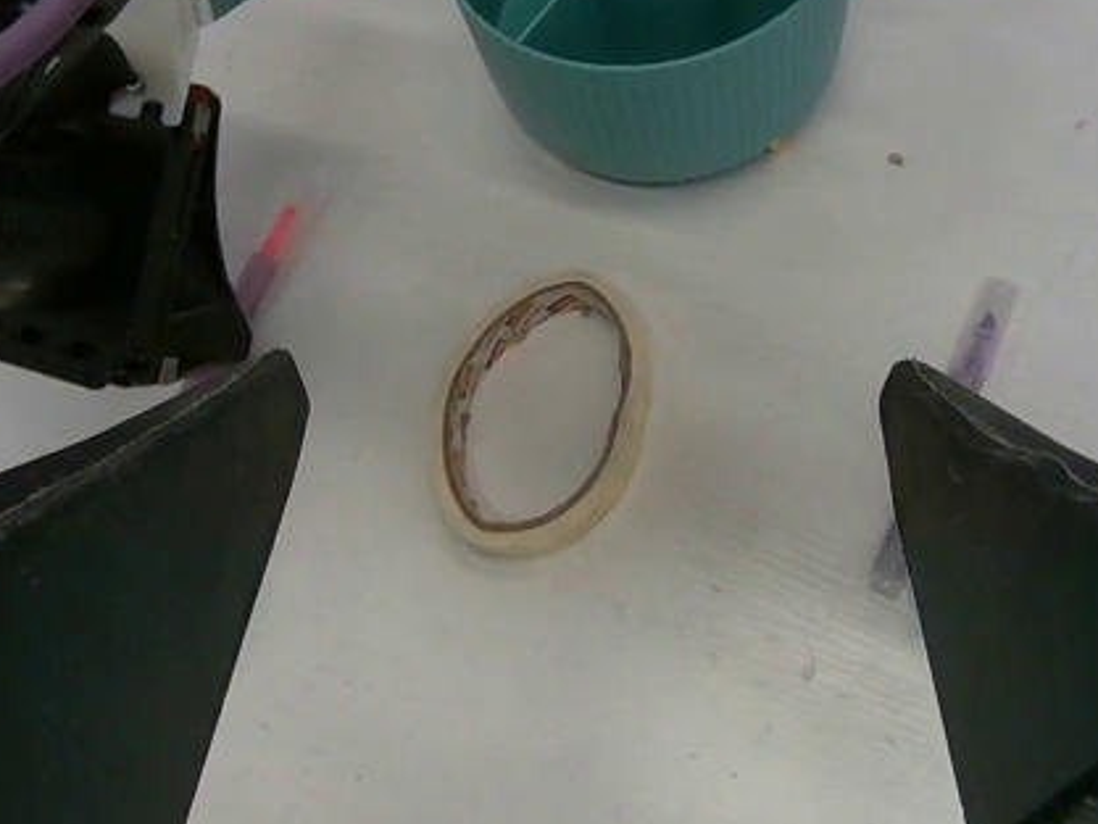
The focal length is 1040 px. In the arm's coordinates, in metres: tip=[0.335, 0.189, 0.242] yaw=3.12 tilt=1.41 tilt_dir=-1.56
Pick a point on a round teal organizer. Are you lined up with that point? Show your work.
Round teal organizer: pixel (688, 77)
Where the gripper would land, going straight down: (716, 649)
Offset right in the picture ≈ 0.004 m
Offset up in the picture ≈ 0.162 m
Picture right, in the arm's axes = (cos(yaw), sin(yaw)) = (cos(3.12), sin(3.12)) = (-1.000, 0.022)
Picture up, in the arm's axes = (-sin(yaw), cos(yaw)) = (-0.022, -1.000)
Move = offset right × picture right + offset up × picture up = 0.004 × (-1.000, 0.022) + 0.162 × (-0.022, -1.000) = (-0.008, -0.162) m
Goal = tip + move = (0.335, 0.189) + (-0.008, -0.162) = (0.327, 0.027) m
Length of the move = √((-0.008)² + (-0.162)²) = 0.162 m
Lined up (within 0.02 m)? 0.162 ≥ 0.02, so no
